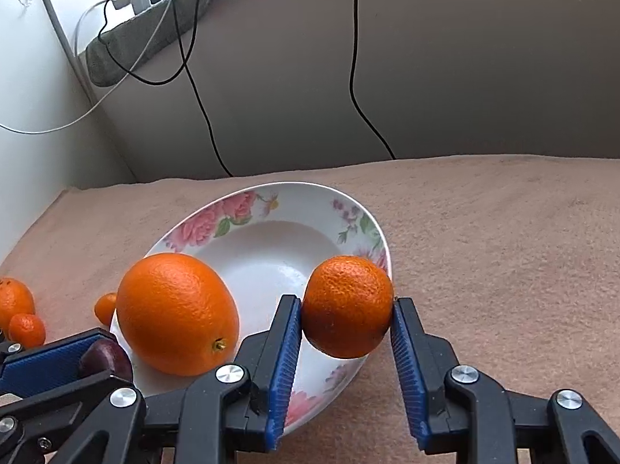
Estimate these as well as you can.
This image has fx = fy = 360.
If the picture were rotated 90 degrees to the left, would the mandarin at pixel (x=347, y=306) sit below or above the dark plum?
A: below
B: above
B
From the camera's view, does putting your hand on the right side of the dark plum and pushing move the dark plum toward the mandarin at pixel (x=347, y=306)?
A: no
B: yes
A
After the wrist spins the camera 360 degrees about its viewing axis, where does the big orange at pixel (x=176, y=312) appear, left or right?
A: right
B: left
B
